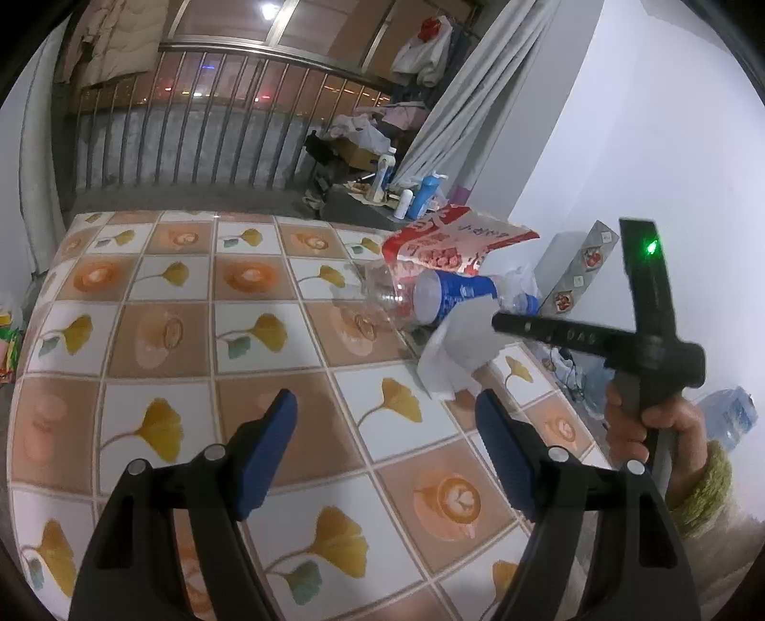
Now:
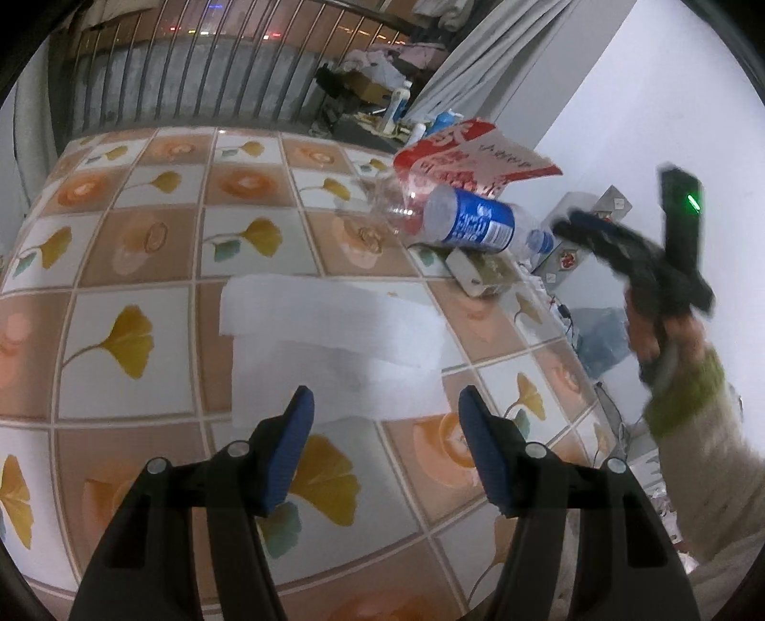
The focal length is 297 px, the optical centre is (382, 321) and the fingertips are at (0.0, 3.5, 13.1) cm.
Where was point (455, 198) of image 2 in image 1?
[439, 282]
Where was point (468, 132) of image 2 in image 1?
[446, 217]
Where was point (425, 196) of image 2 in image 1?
[413, 279]
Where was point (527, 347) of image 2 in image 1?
[518, 408]
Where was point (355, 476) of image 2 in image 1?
[364, 538]
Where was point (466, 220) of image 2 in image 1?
[451, 302]
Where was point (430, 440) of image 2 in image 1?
[429, 504]
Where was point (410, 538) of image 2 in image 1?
[416, 584]
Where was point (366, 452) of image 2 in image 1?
[373, 517]
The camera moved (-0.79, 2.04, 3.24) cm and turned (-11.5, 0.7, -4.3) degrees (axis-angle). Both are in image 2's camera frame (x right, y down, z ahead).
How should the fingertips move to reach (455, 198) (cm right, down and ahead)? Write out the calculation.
In image 1: (439, 282)
Lens distortion: too large to triangulate
Depth by eye ~ 24.6 cm
Right of the camera ~ 6.6 cm
Down from the camera ~ -11.2 cm
From the fingertips = (right, down, depth) - fingertips = (6.6, -11.2, 24.6) - (0.0, 3.5, 13.1) = (6.6, -14.7, 11.5) cm
Between the fingers? no
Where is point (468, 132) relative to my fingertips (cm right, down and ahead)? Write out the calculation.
In image 1: (446, 217)
Lens distortion: too large to triangulate
Depth by eye ~ 22.8 cm
Right of the camera ~ 8.0 cm
Down from the camera ~ -17.7 cm
From the fingertips = (right, down, depth) - fingertips = (8.0, -17.7, 22.8) - (0.0, 3.5, 13.1) = (8.0, -21.2, 9.7) cm
Between the fingers? no
